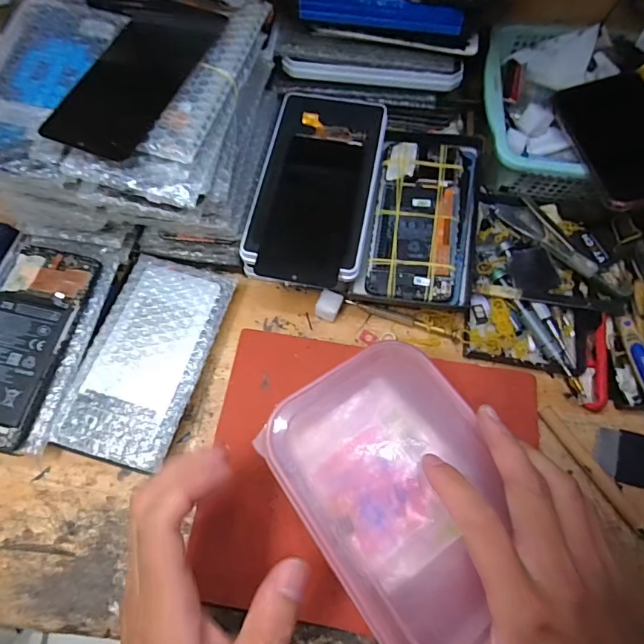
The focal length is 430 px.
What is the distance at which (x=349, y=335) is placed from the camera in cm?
38.0

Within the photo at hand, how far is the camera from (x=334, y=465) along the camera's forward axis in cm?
30.1

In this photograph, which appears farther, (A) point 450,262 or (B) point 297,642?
(A) point 450,262

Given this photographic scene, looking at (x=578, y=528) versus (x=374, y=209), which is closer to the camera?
(x=578, y=528)

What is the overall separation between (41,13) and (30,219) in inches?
6.18

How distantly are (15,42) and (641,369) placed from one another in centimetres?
53.4

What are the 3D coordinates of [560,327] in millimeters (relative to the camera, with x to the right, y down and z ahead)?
(202, 5, 370)

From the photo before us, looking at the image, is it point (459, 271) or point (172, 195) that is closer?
point (172, 195)

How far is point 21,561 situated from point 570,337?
1.496ft

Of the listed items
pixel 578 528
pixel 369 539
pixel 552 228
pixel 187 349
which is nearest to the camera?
pixel 578 528

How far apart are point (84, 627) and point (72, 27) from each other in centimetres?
43.2

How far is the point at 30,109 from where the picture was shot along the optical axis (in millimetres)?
296

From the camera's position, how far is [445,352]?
375mm

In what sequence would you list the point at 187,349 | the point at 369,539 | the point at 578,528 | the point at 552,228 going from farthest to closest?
the point at 552,228, the point at 187,349, the point at 369,539, the point at 578,528

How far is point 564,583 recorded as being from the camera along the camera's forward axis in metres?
0.21

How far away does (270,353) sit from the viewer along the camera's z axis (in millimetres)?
366

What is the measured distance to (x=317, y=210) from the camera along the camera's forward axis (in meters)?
0.38

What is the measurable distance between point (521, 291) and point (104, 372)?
1.143 feet

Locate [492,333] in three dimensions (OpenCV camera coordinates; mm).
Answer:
(145, 10, 371)

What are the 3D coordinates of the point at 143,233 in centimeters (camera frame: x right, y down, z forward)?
(-15.9, -7.9, 38.2)

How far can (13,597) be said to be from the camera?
0.29 metres

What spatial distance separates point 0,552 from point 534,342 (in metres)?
0.44

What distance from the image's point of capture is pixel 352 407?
310mm
